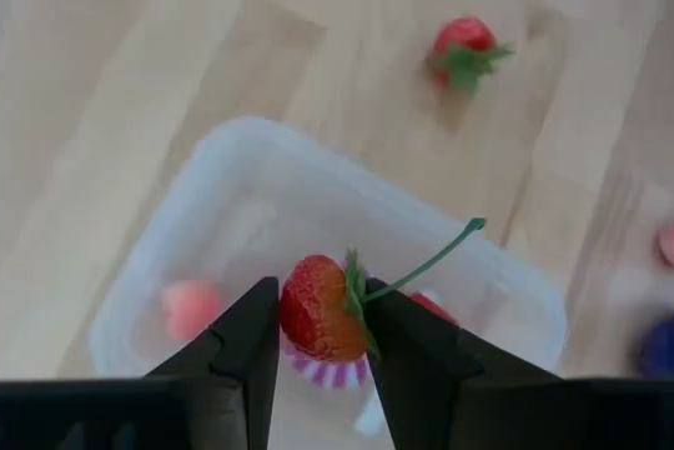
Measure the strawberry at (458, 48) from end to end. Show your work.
Actual size: about 3.4 cm
Endpoints: (440, 31), (485, 74)
Size in pixels = sqrt((485 - 440)^2 + (74 - 31)^2) = 62 px
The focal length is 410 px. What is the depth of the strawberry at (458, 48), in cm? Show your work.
Depth = focal length * actual size / size in pixels = 410 * 3.4 / 62 = 22.5 cm
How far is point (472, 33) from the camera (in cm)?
20.9
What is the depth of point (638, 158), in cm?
24.3
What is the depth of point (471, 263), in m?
0.224
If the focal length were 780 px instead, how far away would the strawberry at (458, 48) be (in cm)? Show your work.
Depth = focal length * actual size / size in pixels = 780 * 3.4 / 62 = 42.8 cm
